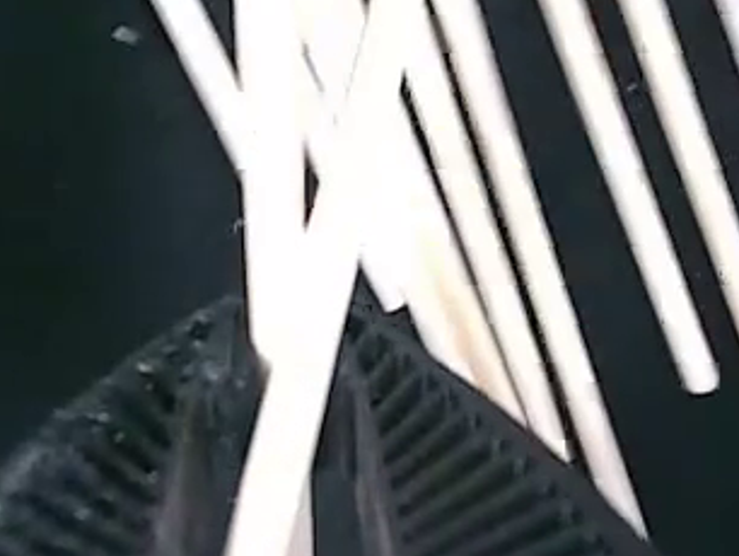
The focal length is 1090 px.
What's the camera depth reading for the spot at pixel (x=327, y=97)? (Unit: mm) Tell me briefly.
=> About 188 millimeters.
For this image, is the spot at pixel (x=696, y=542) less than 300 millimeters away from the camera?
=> yes
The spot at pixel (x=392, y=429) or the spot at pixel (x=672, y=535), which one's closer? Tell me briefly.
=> Looks like the spot at pixel (x=392, y=429).
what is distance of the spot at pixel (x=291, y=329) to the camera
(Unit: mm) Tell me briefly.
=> Estimated at 127 millimeters.
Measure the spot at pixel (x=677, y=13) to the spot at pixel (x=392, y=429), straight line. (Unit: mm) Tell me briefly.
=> roughly 117 millimeters
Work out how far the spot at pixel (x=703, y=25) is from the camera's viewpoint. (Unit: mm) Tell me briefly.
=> Approximately 199 millimeters.
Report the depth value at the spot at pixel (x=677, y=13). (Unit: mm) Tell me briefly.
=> Depth: 198 millimeters.
